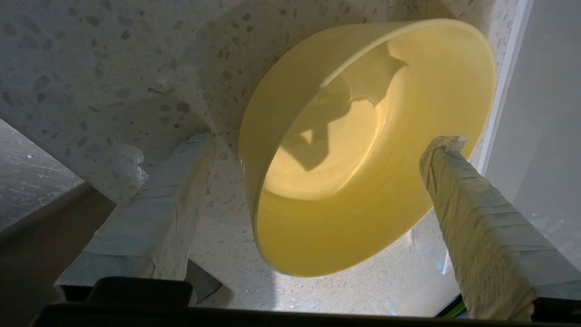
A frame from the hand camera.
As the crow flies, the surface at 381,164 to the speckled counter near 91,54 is 0.144 meters.
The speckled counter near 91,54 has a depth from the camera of 0.090 meters.
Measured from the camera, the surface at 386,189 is 0.168 meters away.
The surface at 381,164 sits 0.170 meters from the camera.
